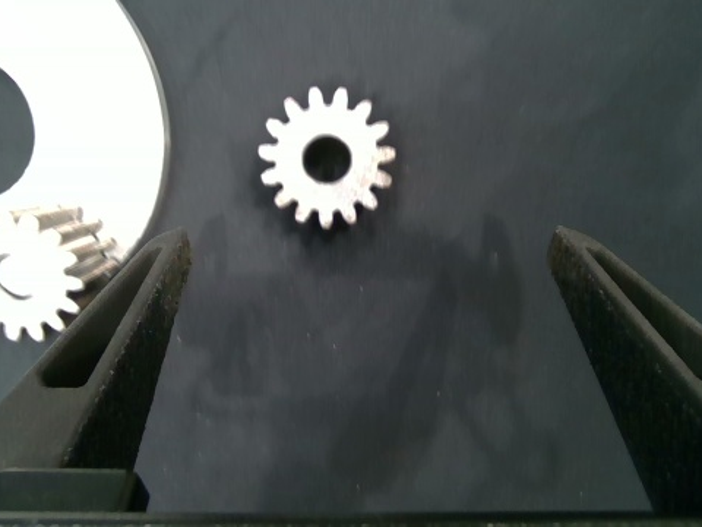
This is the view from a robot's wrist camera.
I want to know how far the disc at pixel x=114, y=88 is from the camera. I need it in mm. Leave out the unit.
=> 158
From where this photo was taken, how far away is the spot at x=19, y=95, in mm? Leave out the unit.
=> 161
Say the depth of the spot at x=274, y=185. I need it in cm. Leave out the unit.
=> 17.2
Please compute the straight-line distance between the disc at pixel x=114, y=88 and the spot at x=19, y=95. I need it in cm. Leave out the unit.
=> 3.7
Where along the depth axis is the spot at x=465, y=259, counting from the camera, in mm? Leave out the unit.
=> 181
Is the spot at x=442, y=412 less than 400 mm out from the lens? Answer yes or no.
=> yes
